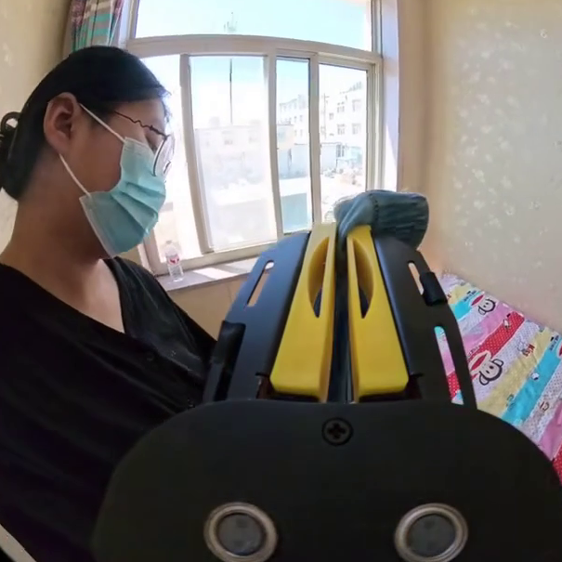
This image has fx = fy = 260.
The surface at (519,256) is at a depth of 120 centimetres.
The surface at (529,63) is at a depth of 64 centimetres.
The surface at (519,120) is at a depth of 89 centimetres.
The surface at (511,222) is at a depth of 119 centimetres.
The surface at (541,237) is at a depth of 102 centimetres.
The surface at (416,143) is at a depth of 168 centimetres.
